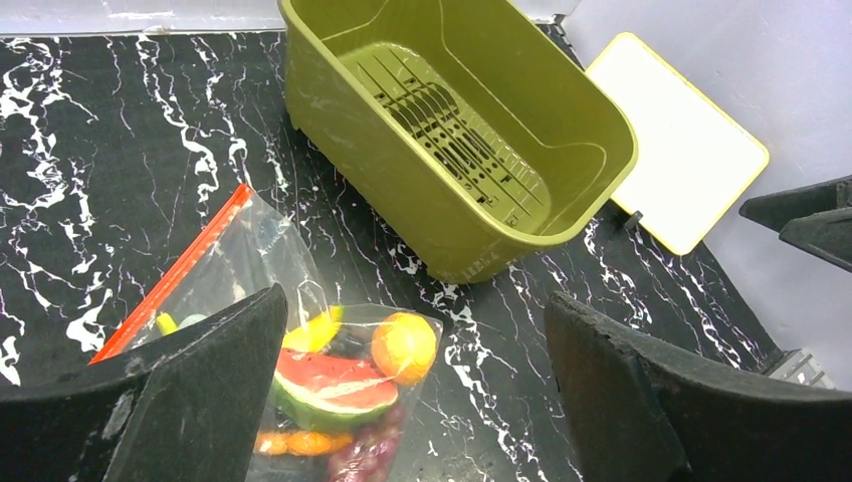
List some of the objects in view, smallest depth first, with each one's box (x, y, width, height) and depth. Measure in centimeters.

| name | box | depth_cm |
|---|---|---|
| toy watermelon slice | [272, 348, 126, 85] | 32.6 |
| orange carrot | [254, 431, 99, 25] | 33.8 |
| clear plastic zip bag | [92, 185, 350, 297] | 34.0 |
| purple grape bunch | [328, 404, 77, 78] | 34.7 |
| orange fruit | [371, 312, 66, 74] | 37.2 |
| yellow banana | [282, 306, 61, 46] | 39.7 |
| green plastic basket | [280, 0, 356, 283] | 61.5 |
| white board | [587, 33, 182, 222] | 65.1 |

